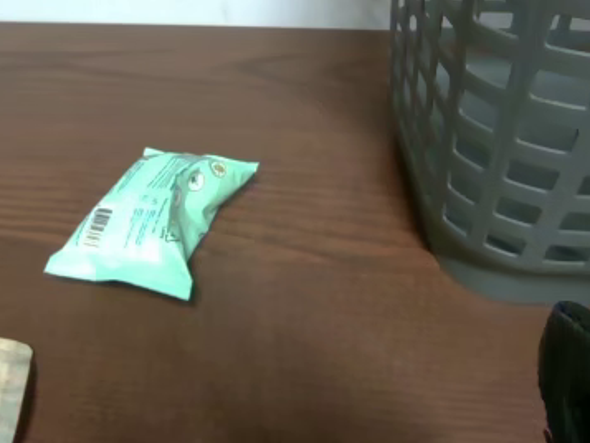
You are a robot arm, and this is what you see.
sideways offset the teal packet at pixel (131, 247) vs gripper
Measure in millimeters.
53 to the left
Please estimate how far the teal packet at pixel (131, 247) lies ahead of the gripper tips along its pointing axis. Measure in millimeters. Leave out the unit.
168
